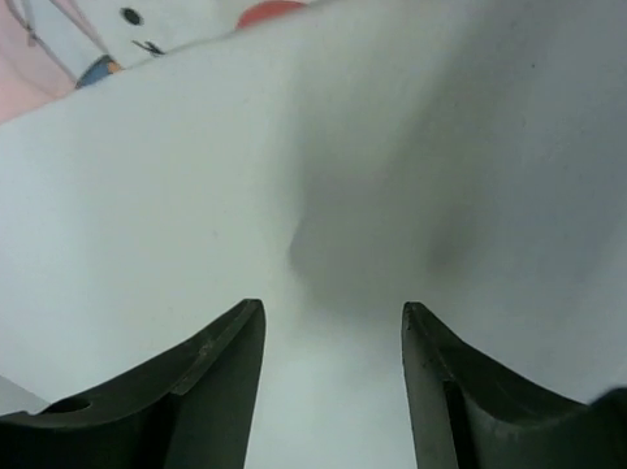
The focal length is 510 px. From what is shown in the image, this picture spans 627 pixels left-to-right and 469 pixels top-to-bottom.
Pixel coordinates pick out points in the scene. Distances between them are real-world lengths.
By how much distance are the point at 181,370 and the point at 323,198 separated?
7.1 centimetres

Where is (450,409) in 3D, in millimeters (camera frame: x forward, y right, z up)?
(76, 21, -27)

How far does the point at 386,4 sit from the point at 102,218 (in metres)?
0.153

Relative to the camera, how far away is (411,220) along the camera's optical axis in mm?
139

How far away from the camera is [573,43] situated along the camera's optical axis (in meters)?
0.091

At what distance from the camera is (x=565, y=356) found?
149 mm

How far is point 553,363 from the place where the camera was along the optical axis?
154 millimetres

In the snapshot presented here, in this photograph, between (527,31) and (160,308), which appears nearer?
(527,31)

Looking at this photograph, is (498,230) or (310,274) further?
(310,274)

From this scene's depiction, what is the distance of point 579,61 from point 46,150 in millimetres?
180

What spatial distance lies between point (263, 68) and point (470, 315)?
94 millimetres

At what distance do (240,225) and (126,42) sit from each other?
64 millimetres

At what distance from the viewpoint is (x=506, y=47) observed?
0.319ft

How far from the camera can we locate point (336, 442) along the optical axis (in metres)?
0.269

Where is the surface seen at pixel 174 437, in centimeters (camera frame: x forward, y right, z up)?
(7.7, -2.1, -3.1)

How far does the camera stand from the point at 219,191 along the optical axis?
0.544 ft

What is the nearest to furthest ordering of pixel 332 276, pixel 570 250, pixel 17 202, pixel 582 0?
pixel 582 0 → pixel 570 250 → pixel 332 276 → pixel 17 202

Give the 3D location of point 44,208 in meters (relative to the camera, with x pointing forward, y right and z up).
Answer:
(0.225, -0.116, 0.011)

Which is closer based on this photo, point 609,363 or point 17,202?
point 609,363

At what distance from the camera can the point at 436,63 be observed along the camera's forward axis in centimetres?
10.6

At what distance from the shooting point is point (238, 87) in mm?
133

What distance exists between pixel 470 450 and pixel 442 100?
0.074 m

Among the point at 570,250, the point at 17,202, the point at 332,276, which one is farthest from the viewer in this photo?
the point at 17,202
